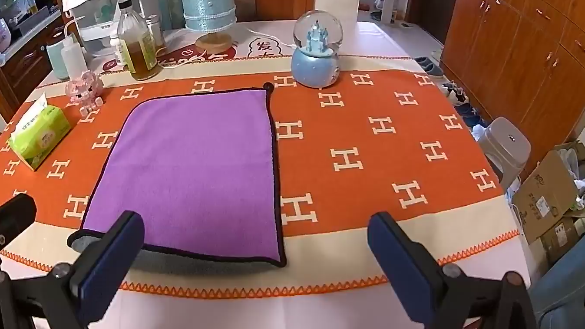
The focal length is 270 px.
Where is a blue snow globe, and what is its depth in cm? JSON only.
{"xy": [316, 29], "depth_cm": 47.2}
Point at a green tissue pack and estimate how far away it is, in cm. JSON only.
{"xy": [44, 125], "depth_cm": 40.9}
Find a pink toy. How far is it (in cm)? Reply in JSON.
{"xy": [85, 90], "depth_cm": 49.4}
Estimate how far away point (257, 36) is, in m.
0.727
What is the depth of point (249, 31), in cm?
75.5
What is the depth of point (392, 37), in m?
2.378
